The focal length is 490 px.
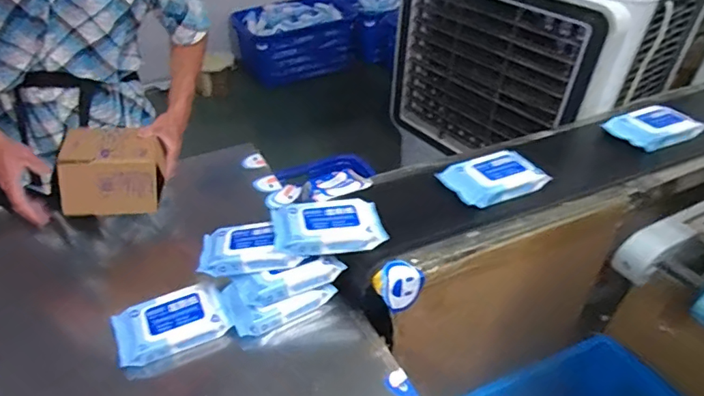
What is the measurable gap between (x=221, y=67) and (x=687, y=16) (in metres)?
2.190

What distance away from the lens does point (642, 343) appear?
1.189 metres

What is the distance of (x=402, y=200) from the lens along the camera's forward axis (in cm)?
93.3

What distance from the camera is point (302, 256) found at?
0.798 m

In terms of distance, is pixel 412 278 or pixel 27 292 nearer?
pixel 412 278

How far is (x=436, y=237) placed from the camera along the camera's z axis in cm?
86.2

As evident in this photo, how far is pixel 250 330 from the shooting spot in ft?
2.565

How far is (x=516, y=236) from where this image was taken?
0.892 meters

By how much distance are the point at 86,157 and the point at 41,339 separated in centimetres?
69.2

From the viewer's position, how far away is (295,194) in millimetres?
1058

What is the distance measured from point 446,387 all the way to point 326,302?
35.7 centimetres

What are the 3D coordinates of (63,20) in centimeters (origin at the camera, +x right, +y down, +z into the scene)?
(-50.6, -31.1, 80.6)

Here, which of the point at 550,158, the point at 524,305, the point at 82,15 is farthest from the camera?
the point at 550,158

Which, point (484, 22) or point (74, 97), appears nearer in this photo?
point (74, 97)

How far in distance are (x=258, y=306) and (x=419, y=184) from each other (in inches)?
15.63

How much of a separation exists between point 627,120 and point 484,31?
444 millimetres

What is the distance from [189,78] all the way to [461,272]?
2.133ft

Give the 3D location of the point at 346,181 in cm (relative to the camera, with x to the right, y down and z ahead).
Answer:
(-1.4, -3.2, 97.4)

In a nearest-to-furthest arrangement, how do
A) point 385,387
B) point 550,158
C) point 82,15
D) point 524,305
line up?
point 385,387 < point 82,15 < point 524,305 < point 550,158

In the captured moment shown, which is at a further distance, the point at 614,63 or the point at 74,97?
the point at 614,63

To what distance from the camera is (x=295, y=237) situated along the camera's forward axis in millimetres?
783

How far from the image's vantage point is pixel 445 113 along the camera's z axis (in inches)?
64.00

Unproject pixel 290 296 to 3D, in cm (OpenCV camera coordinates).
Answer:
(-10.4, 16.4, 80.7)
